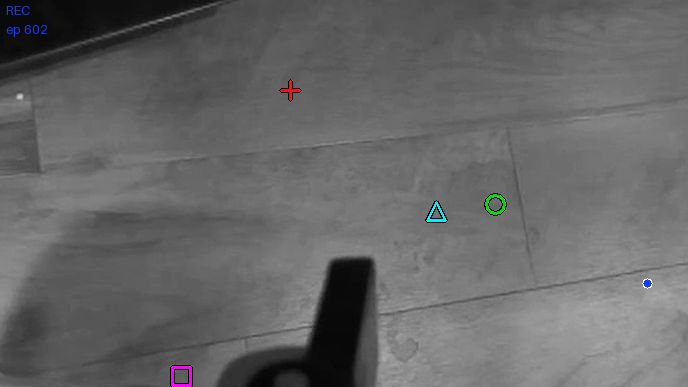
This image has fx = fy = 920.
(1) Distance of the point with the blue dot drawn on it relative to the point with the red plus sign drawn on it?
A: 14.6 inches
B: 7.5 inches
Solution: A
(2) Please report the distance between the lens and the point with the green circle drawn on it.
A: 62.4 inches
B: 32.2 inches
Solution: B
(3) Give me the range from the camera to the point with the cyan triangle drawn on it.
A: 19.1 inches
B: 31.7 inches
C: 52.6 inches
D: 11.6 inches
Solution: B
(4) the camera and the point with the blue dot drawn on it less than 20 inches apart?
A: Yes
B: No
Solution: B
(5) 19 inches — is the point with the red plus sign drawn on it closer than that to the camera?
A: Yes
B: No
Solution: B
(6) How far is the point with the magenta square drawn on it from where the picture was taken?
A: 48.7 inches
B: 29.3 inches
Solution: B
